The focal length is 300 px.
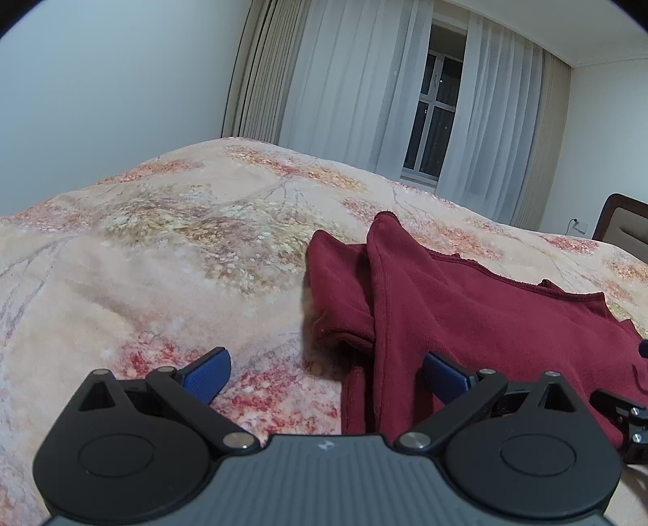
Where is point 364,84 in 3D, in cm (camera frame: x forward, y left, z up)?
(221.1, -33.8, 171.1)

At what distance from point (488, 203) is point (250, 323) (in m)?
2.97

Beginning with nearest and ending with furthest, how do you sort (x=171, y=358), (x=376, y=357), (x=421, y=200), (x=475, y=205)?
(x=171, y=358)
(x=376, y=357)
(x=421, y=200)
(x=475, y=205)

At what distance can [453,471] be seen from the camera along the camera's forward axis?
4.7cm

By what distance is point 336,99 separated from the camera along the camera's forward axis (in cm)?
229.0

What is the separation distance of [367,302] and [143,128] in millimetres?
1814

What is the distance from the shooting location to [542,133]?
6.927 ft

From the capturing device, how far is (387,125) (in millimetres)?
2364

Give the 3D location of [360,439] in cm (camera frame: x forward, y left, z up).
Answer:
(6.1, -0.8, -3.6)

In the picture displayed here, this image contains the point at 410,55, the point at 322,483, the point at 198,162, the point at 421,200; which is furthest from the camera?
the point at 410,55

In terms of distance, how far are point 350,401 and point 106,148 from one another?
164.9 centimetres

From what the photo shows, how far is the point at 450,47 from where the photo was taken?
7.310ft

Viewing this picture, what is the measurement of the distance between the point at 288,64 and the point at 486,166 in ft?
6.63

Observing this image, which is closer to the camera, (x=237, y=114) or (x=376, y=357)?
(x=376, y=357)

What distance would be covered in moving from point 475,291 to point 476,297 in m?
0.01

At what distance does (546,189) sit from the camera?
232.4 centimetres

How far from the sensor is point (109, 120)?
3.433 ft

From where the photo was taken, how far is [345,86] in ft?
7.33

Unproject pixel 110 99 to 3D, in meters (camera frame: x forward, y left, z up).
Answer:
(0.983, 1.055, 0.884)

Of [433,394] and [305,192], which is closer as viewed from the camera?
[433,394]

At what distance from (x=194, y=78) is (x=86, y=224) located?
2.10 m

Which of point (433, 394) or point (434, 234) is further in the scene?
point (434, 234)

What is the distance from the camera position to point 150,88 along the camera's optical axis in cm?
124.1
